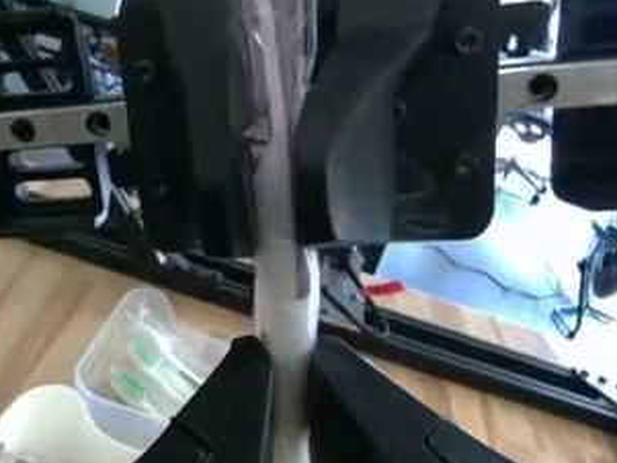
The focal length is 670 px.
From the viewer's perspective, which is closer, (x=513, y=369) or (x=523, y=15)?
(x=523, y=15)

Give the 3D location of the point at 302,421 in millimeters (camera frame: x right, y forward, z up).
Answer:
(-1, 101, -29)

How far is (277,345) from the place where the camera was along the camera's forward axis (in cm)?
10.1

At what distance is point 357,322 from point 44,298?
0.296m

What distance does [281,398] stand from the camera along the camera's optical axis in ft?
0.331

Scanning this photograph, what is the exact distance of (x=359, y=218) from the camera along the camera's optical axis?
11.2 cm

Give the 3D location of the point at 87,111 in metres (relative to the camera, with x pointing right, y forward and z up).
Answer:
(-0.054, 0.161, 0.029)

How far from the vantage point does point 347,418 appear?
0.081 metres

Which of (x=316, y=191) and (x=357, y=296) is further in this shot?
(x=357, y=296)

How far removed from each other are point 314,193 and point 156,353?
1.262ft

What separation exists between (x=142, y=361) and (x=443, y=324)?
0.396m

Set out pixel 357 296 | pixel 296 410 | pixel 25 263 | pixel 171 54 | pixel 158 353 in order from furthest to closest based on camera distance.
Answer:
pixel 357 296 > pixel 25 263 > pixel 158 353 > pixel 171 54 > pixel 296 410

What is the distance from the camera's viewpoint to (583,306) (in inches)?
122.09

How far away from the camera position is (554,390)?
2.266ft

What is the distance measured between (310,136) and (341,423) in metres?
0.043

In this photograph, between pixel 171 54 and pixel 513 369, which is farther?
pixel 513 369

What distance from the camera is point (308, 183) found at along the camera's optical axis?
10.3cm

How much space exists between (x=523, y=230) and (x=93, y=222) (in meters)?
3.913

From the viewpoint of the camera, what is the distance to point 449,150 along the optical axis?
147 mm

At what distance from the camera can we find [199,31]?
0.456 ft

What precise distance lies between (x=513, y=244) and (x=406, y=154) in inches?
147.61

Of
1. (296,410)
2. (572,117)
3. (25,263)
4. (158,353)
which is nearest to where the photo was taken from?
(296,410)

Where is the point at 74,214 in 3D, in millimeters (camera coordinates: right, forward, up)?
(-64, 177, 5)
